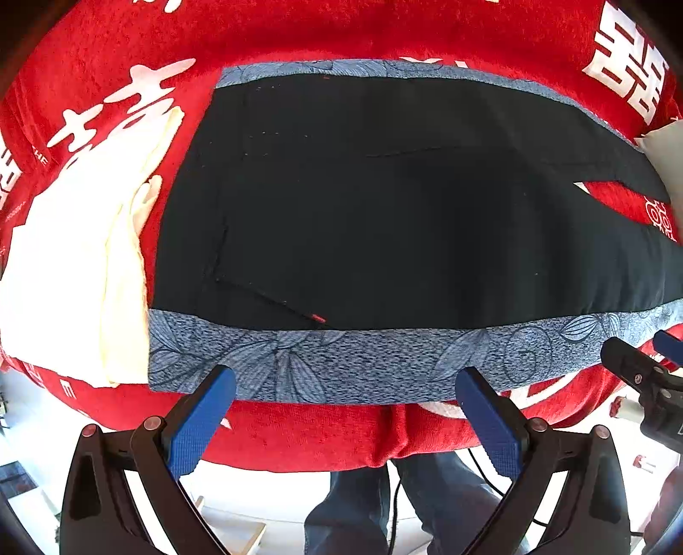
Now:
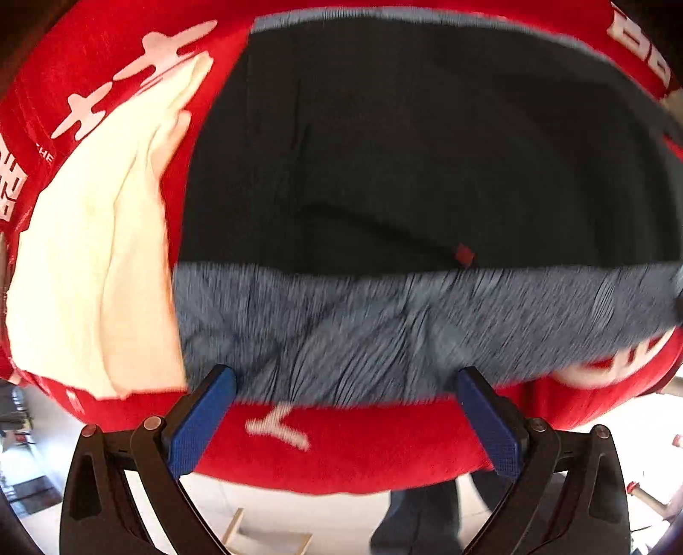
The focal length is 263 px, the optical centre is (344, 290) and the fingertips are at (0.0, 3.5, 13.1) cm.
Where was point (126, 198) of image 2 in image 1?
[115, 240]
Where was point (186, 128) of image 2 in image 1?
[158, 192]
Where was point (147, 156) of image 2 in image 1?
[130, 214]
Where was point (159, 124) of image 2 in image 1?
[138, 186]
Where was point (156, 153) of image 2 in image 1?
[135, 215]
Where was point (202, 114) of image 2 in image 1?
[170, 180]
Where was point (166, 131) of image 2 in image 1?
[142, 196]
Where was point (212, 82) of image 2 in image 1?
[181, 139]
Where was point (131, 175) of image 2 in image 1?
[118, 221]
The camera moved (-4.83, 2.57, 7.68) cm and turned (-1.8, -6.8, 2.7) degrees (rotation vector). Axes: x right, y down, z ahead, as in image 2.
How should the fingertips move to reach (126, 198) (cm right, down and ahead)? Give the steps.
Same point in image 1: (115, 240)
Lens distortion: too large to triangulate
Estimated depth ≈ 13.7 cm
Right of the camera ≈ -16.2 cm
Down from the camera ≈ -6.8 cm
From the fingertips = (right, down, depth) - fingertips = (-16.2, -6.8, 13.7) - (0.0, 3.5, 13.1) = (-16.2, -10.3, 0.6) cm
Is that point where the fingertips would close? no
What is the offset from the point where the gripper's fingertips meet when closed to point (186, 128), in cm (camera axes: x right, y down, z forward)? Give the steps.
Same point in image 1: (158, 192)
Lens distortion: too large to triangulate
Estimated depth ≈ 14.7 cm
Right of the camera ≈ -12.1 cm
Down from the camera ≈ -12.5 cm
From the fingertips = (right, down, depth) - fingertips = (-12.1, -12.5, 14.7) - (0.0, 3.5, 13.1) = (-12.1, -16.0, 1.6) cm
Is that point where the fingertips would close? no
